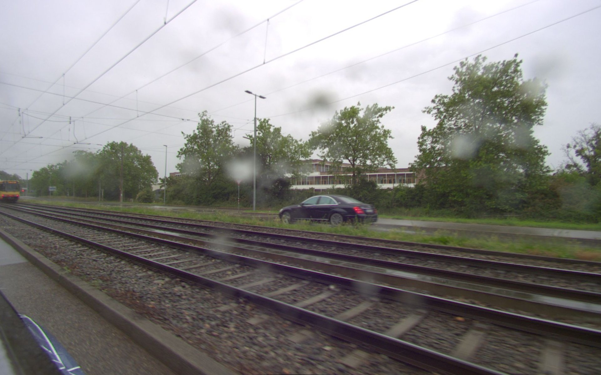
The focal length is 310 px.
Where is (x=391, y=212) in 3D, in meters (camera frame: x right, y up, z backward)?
(3.86, -1.02, -12.65)

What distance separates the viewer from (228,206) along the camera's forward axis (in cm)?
4381

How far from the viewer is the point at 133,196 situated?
2967 inches

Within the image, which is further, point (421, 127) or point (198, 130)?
point (198, 130)

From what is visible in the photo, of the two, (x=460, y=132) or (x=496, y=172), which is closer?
(x=496, y=172)

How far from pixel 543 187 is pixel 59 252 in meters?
31.2

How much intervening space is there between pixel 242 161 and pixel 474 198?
3225cm

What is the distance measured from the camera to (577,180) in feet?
90.7

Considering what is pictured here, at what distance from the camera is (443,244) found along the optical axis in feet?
27.5

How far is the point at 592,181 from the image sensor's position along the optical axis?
3148 centimetres

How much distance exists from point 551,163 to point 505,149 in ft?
30.5

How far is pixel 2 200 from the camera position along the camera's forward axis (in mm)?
48037

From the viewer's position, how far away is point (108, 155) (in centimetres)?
7185

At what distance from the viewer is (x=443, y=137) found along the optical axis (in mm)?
29493

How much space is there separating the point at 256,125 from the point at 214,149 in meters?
7.59

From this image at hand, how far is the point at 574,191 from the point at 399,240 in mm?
24553

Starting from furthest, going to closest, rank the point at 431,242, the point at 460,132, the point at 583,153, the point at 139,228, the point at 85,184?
the point at 85,184 > the point at 583,153 > the point at 460,132 > the point at 139,228 > the point at 431,242

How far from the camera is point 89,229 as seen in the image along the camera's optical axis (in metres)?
13.6

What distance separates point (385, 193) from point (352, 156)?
5536mm

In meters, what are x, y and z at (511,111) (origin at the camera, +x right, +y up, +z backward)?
(17.50, 5.94, -25.28)

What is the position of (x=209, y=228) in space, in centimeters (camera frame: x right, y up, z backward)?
(-362, -172, -1307)

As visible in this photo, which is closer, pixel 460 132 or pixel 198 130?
pixel 460 132

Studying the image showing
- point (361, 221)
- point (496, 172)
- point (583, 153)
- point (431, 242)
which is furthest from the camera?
point (583, 153)
